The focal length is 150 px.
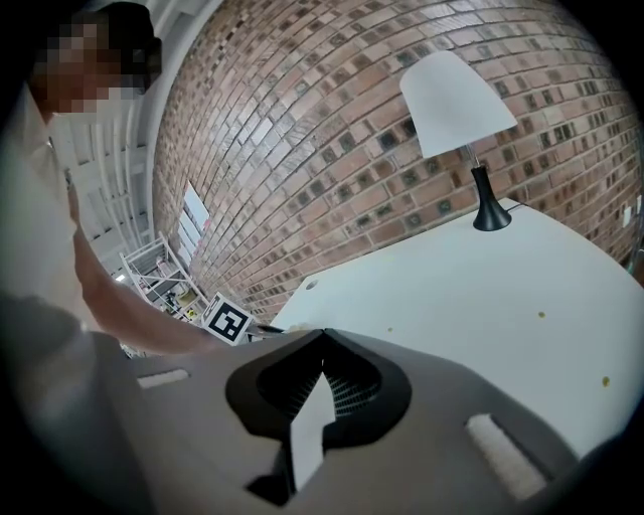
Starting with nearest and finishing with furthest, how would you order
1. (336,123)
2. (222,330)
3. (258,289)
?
(222,330)
(336,123)
(258,289)

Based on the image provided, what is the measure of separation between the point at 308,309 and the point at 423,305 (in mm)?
317

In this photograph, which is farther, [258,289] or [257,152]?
[258,289]

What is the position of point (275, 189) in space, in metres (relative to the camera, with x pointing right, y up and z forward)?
(-0.192, 0.256, 0.553)

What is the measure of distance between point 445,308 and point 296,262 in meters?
0.602

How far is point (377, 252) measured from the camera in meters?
0.496

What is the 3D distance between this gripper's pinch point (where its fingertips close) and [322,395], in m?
0.177

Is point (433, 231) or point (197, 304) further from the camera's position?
point (197, 304)

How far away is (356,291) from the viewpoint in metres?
0.382

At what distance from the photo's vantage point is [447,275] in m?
0.237

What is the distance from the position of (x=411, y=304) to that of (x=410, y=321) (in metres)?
0.037

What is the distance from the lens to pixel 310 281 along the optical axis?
637 mm

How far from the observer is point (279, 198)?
1.856 feet

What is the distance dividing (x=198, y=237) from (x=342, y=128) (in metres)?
1.251

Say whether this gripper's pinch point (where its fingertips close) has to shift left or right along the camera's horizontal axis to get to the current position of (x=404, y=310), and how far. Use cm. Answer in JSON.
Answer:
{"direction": "right", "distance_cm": 14.7}

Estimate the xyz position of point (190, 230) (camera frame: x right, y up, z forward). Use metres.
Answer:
(-1.105, 0.199, 1.012)

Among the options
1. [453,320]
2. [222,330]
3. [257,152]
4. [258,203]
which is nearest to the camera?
[453,320]

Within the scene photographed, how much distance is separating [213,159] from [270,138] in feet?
1.276

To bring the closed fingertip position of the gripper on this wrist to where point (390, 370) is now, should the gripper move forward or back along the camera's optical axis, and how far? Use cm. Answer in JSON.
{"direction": "back", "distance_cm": 5.7}

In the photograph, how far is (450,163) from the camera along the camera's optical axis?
0.302m

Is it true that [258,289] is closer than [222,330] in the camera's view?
No

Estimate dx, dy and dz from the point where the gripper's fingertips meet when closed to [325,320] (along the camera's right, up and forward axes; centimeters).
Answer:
(1.0, -10.5, 24.1)

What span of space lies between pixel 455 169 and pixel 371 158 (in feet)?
0.782

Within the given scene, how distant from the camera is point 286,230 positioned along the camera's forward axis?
0.630 m

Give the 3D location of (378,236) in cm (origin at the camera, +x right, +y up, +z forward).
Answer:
(18.4, 6.1, 49.2)

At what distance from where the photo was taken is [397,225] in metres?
0.449

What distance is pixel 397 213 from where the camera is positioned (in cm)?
43.2
